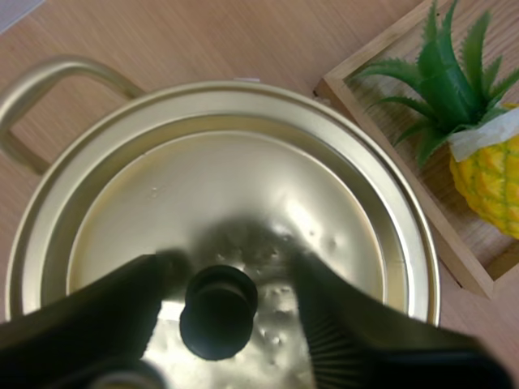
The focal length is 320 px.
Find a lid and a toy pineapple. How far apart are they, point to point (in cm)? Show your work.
Lid: at (238, 174), depth: about 13.0 cm
Toy pineapple: at (464, 113), depth: about 15.0 cm
Offset in the image plane: about 11.0 cm
Depth offset = 15.0 - 13.0 = 2.0 cm
Straight-line distance = sqrt(offset in the image plane^2 + depth offset^2) = sqrt(11.0^2 + 2.0^2) = 11.2 cm
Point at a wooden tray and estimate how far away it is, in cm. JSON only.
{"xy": [480, 255], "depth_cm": 19.6}
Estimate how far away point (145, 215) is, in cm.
12.9
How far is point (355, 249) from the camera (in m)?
0.13
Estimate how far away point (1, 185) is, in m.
0.20
